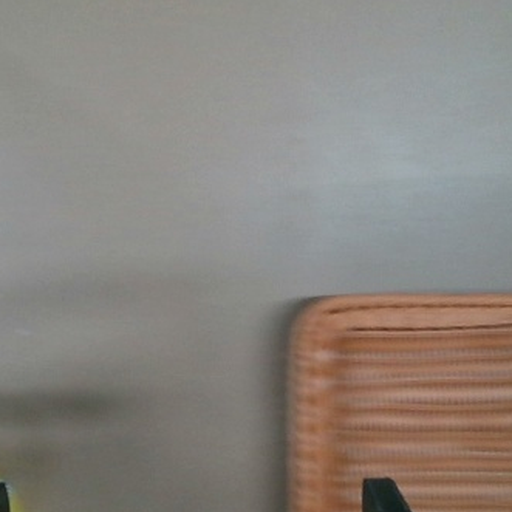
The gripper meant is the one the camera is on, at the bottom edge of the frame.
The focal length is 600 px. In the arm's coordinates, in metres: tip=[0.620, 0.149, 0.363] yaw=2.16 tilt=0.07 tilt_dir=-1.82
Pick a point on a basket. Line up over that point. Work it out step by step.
Basket: at (453, 441)
Going straight down, the gripper lands at: (229, 317)
Gap right in the picture: about 0.190 m
Gap up in the picture: about -0.109 m
Picture right, in the arm's axes = (cos(yaw), sin(yaw)) = (cos(2.16), sin(2.16)) = (-0.556, 0.831)
Picture up, in the arm's axes = (-sin(yaw), cos(yaw)) = (-0.831, -0.556)
Move = gap right * picture right + gap up * picture up = 0.190 * (-0.556, 0.831) + (-0.109) * (-0.831, -0.556) = (-0.015, 0.218) m
New position = tip + move = (0.620, 0.149) + (-0.015, 0.218) = (0.605, 0.367) m
Distance to move = sqrt((-0.015)^2 + 0.218^2) = 0.219 m
Lined up to begin with (within 0.02 m)? 0.219 >= 0.02, so no
